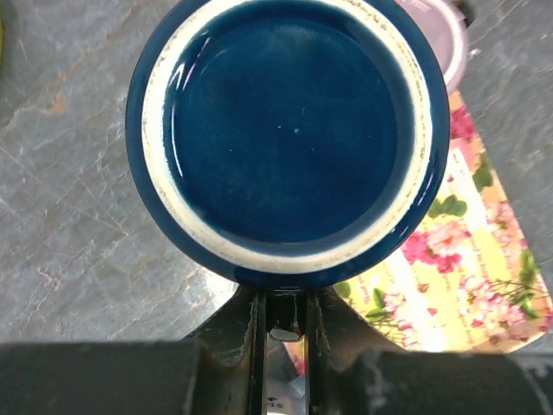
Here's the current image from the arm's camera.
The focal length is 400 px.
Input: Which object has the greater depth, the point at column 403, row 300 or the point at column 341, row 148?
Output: The point at column 403, row 300
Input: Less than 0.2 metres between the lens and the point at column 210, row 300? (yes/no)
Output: No
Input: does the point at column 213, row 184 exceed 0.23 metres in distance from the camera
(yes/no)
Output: No
